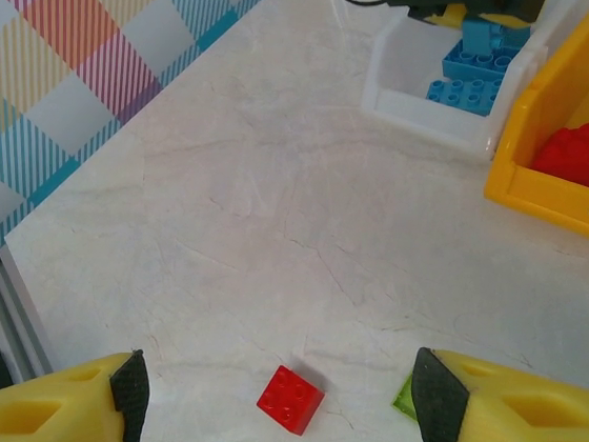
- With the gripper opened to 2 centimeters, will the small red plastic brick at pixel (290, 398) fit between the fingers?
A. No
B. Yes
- A
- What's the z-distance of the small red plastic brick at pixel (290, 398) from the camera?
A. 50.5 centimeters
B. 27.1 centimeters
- B
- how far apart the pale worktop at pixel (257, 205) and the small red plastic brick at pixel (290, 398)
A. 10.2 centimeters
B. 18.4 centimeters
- B
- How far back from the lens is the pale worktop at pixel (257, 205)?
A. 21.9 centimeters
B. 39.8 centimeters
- B
